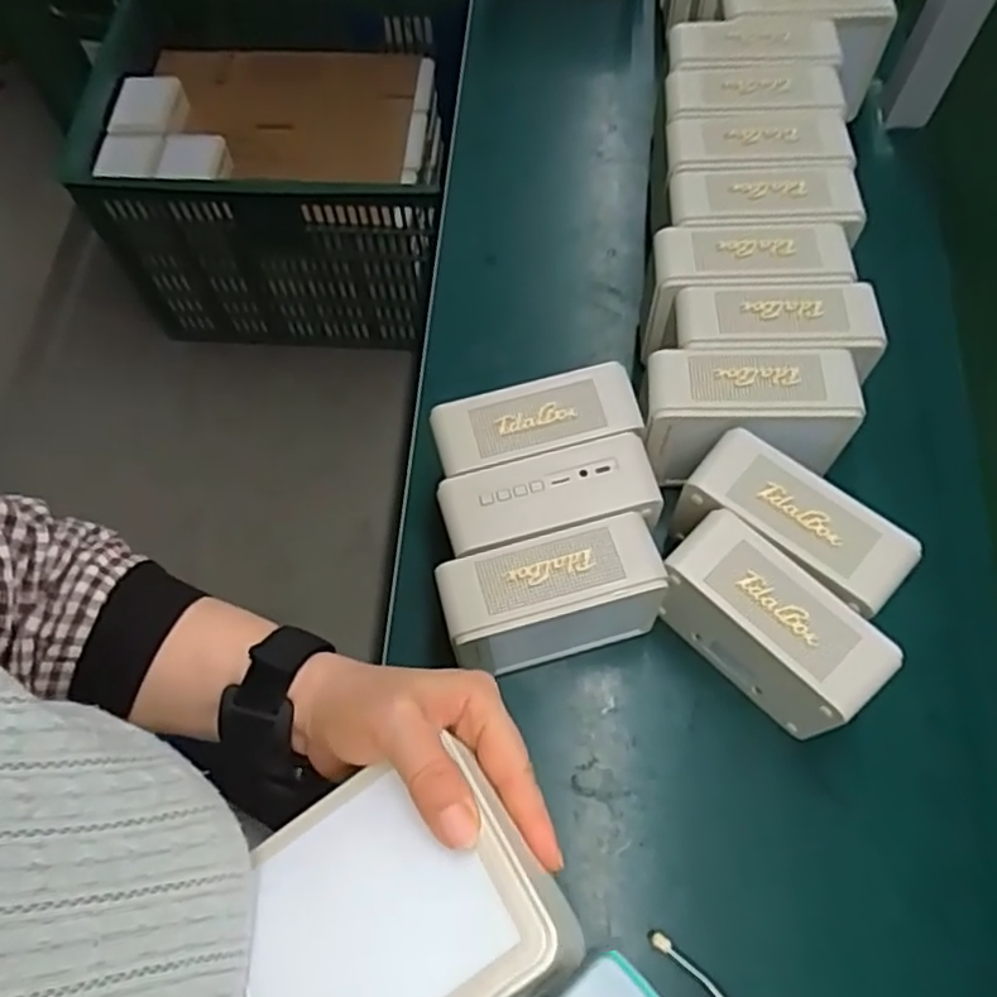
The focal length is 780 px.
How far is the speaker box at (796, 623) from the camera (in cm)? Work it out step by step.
Edge pixels: (677, 547), (863, 707)
Physical span ≈ 16.0 cm
Apparent span = √((863 − 677)² + (707 − 547)²) = 245 px
Distance = focal length × physical span ÷ apparent span = 780 × 16.0 ÷ 245 = 50.9 cm
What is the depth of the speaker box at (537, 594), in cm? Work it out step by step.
Edge pixels: (446, 626), (664, 567)
Physical span ≈ 15.0 cm
Apparent span = √((664 − 446)² + (626 − 567)²) = 226 px
Distance = focal length × physical span ÷ apparent span = 780 × 15.0 ÷ 226 = 51.8 cm
